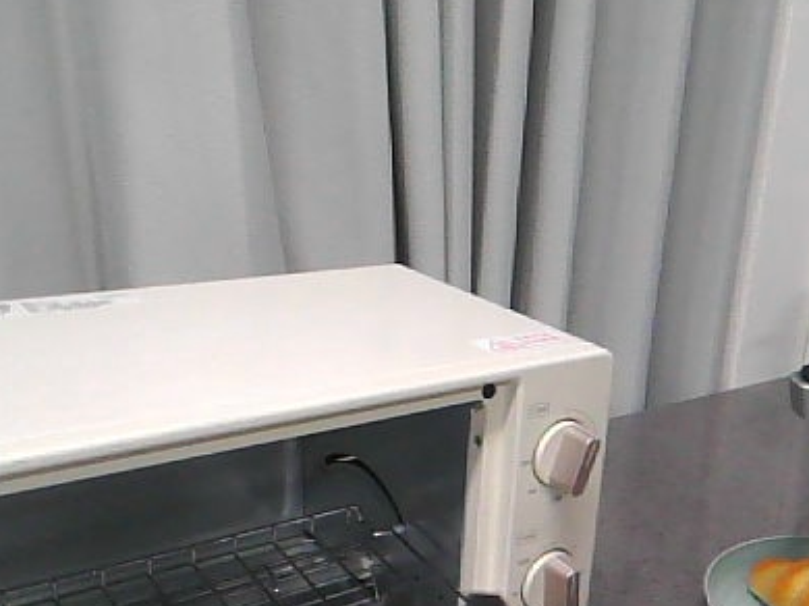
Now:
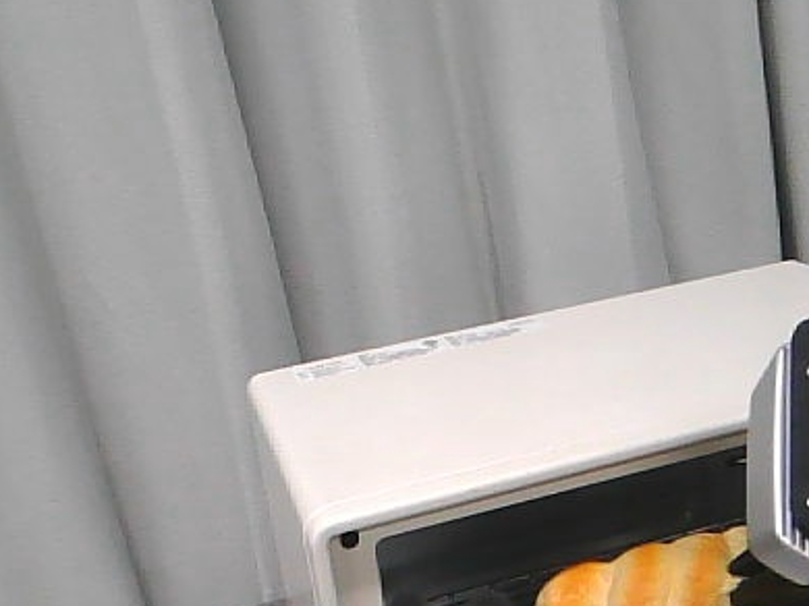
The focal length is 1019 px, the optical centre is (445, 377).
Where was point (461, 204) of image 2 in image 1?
[61, 165]
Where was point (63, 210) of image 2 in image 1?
out of view
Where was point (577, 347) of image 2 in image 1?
[172, 324]
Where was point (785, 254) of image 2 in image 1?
[396, 263]
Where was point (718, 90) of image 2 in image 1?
[344, 92]
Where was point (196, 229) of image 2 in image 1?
out of view
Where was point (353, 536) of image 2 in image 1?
out of view
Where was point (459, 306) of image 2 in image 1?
[51, 277]
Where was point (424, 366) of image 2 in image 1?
out of view
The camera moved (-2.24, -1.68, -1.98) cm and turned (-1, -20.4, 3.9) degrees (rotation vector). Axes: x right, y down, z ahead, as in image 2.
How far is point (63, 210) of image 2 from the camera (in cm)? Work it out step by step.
Same point in image 1: out of view, so can't triangulate
Depth ~ 64.4 cm
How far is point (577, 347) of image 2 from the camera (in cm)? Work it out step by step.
Same point in image 1: (172, 324)
Lens distortion: small
Without the rotation = (172, 324) rotated by (1, 20.4, -3.9) degrees = (538, 314)
Disparity in x = 538 - 577 = -39 px
Pixels from centre = 538 - 445 = 93 px
Depth = (focal length * move right - pixels from centre * move ahead) / disparity = (1019 * (-2.24) - 93 * (-1.98)) / (-39) = (-2282.56 - (-184.14)) / (-39) = -2098.42 / (-39) = 53.8 cm
